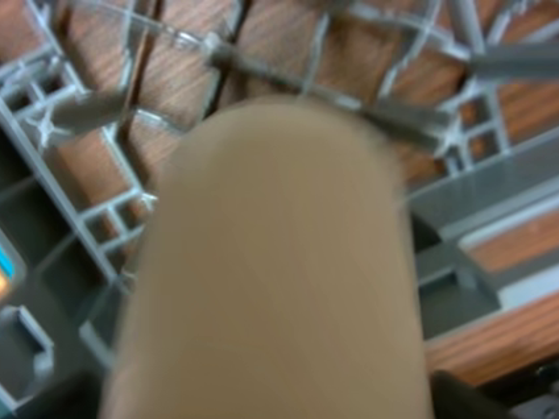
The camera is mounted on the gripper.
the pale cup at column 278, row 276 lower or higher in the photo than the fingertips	Higher.
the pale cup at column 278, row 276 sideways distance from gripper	0.003 m right.
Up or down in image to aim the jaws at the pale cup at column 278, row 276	Up.
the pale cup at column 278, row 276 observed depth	0.078 m.
